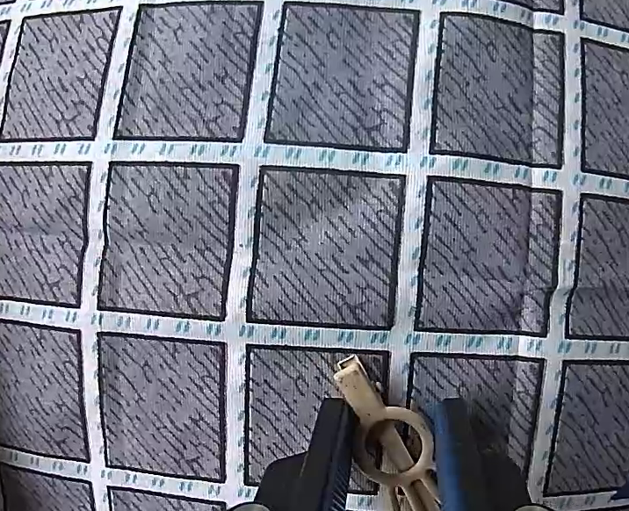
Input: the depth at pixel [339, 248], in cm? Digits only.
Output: 12.8
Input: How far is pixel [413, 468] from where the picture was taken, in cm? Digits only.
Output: 12.3
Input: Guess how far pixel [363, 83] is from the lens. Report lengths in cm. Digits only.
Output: 12.8
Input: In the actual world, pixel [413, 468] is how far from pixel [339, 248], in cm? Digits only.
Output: 5.6
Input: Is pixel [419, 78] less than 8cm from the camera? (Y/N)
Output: N
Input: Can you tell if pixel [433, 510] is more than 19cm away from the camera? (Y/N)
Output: N
